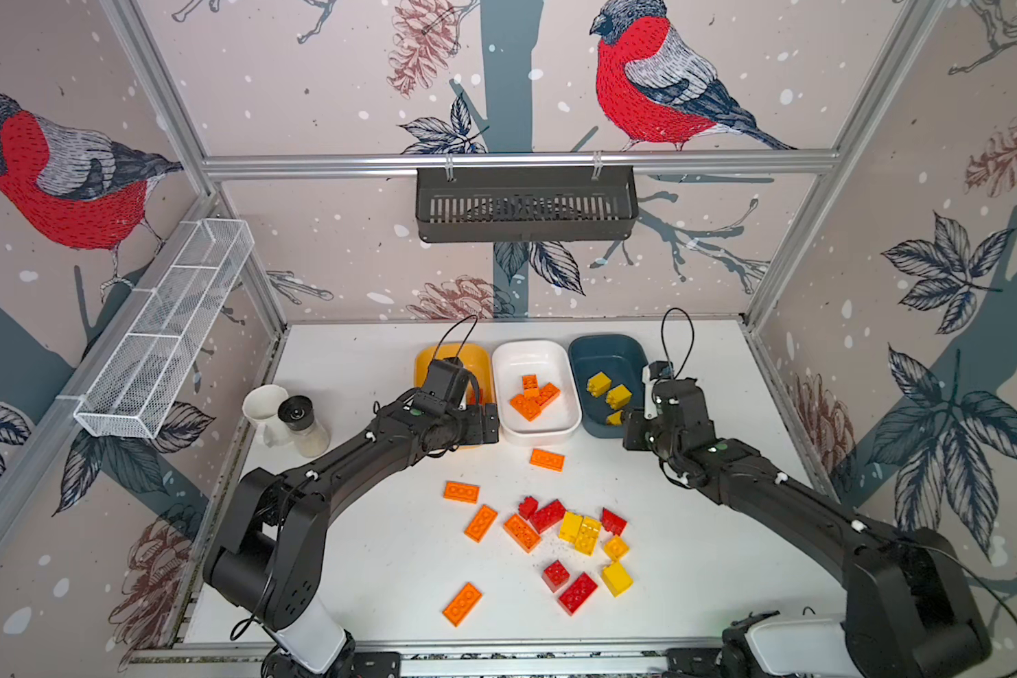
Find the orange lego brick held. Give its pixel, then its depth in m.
(534, 396), 1.054 m
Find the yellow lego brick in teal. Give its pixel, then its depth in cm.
(601, 382), 107.5 cm
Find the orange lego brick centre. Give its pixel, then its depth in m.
(516, 527), 0.898 m
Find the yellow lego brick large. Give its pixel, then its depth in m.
(582, 532), 0.880 m
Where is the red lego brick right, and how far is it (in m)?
(613, 523), 0.882 m
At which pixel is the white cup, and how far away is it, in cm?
(261, 405), 95.8 cm
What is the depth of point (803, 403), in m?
1.08
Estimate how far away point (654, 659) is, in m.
0.77
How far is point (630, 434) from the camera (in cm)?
79.9
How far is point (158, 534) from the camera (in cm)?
84.2
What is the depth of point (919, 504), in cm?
78.3
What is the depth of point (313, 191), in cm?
101.7
